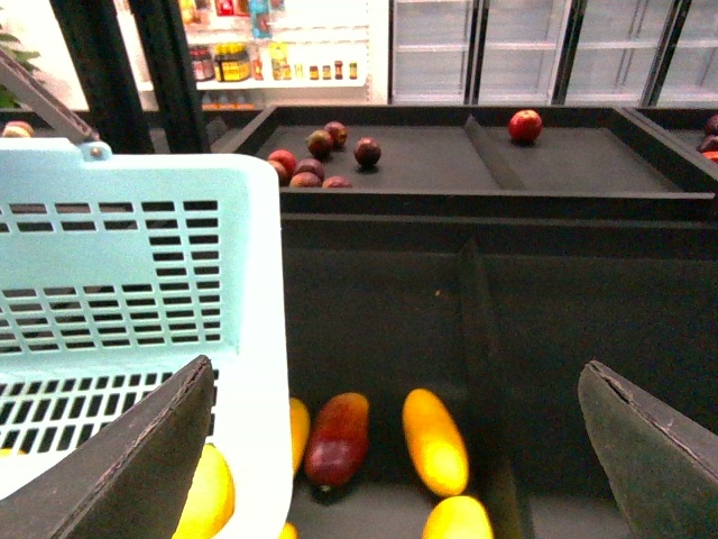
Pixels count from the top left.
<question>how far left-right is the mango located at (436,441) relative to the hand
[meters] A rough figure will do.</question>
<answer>Right: 0.07 m.</answer>
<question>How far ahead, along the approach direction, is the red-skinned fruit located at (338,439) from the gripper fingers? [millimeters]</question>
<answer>245 mm.</answer>
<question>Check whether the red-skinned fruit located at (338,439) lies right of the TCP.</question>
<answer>No.</answer>
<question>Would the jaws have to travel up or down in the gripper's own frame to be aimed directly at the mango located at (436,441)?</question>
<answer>Down.</answer>
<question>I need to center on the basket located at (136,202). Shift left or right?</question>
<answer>Left.</answer>
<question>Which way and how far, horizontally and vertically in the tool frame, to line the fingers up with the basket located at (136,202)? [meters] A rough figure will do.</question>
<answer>Left: 0.17 m, down: 0.05 m.</answer>
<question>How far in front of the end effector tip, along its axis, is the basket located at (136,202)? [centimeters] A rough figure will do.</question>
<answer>24 cm.</answer>
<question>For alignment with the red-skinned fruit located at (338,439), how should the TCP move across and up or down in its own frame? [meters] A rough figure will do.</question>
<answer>Left: 0.03 m, down: 0.32 m.</answer>
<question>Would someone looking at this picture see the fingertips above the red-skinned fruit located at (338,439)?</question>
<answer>Yes.</answer>
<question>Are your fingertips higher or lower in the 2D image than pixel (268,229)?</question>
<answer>Lower.</answer>
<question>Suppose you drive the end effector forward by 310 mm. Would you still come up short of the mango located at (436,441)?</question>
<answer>No.</answer>
